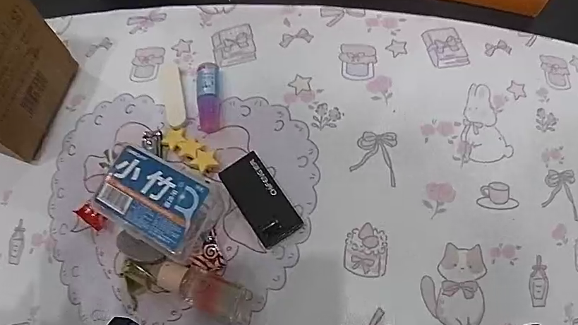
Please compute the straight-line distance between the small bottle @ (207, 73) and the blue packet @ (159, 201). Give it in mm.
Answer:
They're about 116 mm apart.
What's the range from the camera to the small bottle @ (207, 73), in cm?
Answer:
I'd say 32.9 cm.
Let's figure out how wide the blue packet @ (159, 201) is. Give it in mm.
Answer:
Just about 56 mm.
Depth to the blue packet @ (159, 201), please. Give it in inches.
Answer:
About 10.8 in.
